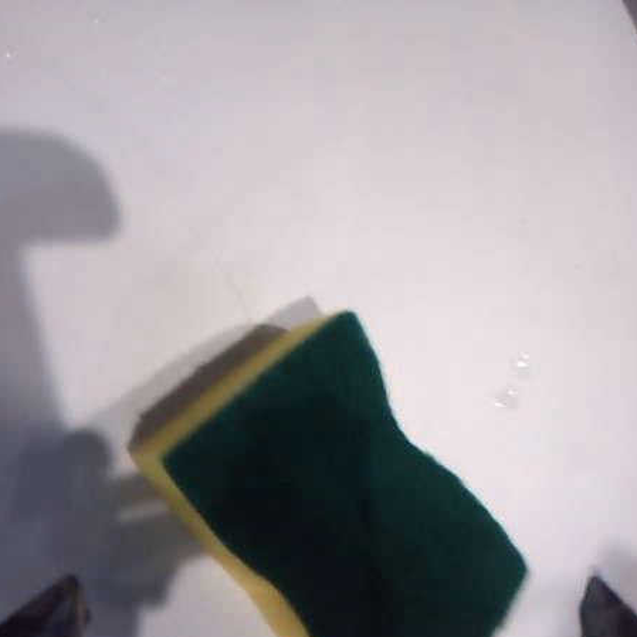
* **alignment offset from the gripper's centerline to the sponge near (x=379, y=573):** 0.5 cm to the right, then 6.0 cm down
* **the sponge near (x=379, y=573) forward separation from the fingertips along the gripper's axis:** 5.7 cm
